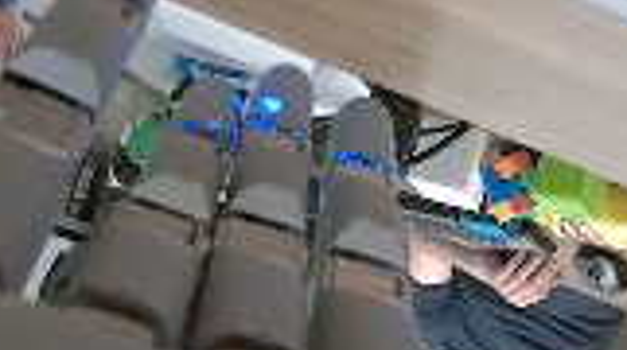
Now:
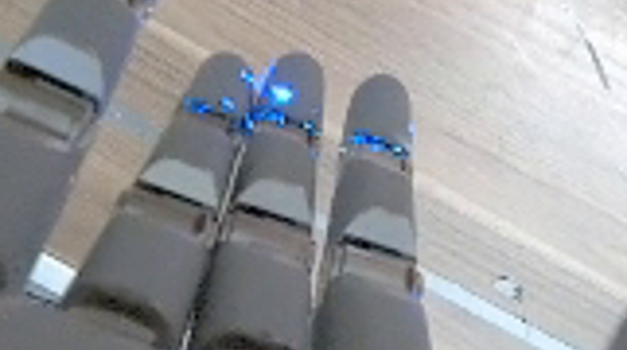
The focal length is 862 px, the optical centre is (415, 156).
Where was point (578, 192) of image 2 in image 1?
out of view
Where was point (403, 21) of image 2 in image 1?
out of view
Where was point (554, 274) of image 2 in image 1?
out of view
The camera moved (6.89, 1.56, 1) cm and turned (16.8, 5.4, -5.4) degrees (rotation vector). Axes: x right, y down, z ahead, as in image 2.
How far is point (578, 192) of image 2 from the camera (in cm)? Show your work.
Same point in image 1: out of view, so can't triangulate
Depth by eye ≈ 34.8 cm
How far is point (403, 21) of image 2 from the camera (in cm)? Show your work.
Same point in image 1: out of view, so can't triangulate
Depth by eye ≈ 31.2 cm
